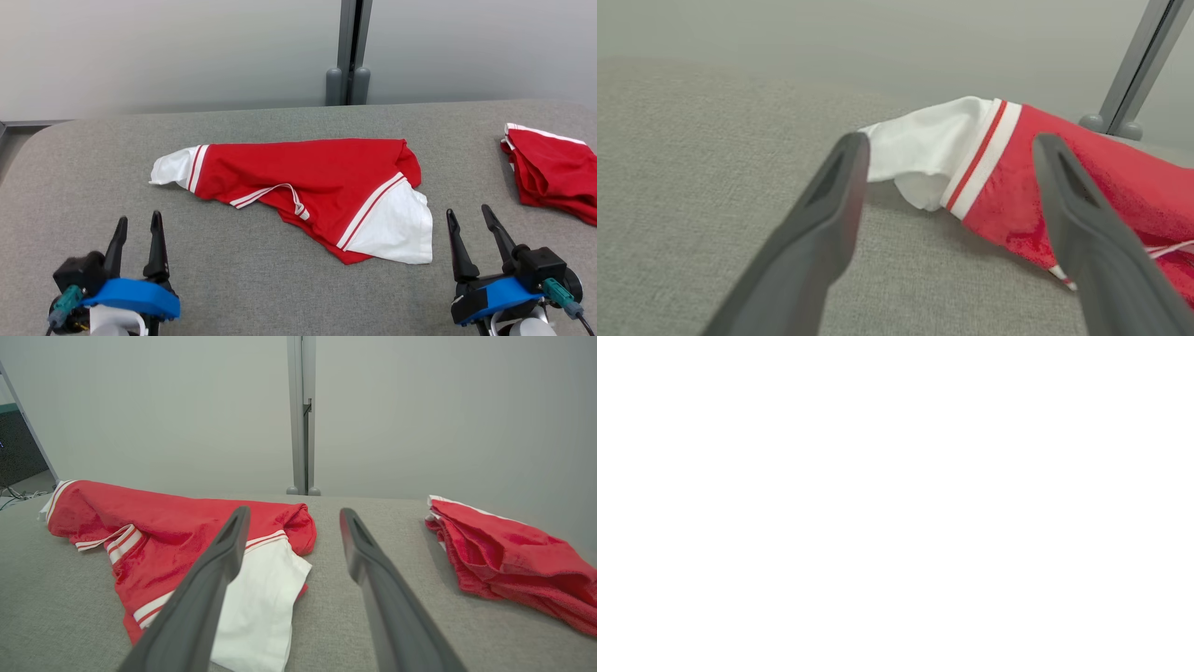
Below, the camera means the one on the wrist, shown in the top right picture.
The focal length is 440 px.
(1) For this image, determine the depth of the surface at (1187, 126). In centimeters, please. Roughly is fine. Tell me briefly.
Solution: Looking through the camera, the surface at (1187, 126) is about 67cm away.
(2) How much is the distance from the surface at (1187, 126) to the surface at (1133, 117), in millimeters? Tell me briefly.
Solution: A straight line from the surface at (1187, 126) to the surface at (1133, 117) would be 98mm long.
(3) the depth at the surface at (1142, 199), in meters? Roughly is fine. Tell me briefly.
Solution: From the viewpoint of this photo, the surface at (1142, 199) is 0.23m away.
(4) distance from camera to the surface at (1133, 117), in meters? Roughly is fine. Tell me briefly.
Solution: In camera coordinates, the surface at (1133, 117) has a depth of 0.68m.
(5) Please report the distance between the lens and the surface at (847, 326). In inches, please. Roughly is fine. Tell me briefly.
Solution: Seen from the camera, the surface at (847, 326) lies at a depth of 9in.
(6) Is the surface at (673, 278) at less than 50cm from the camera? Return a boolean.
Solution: true
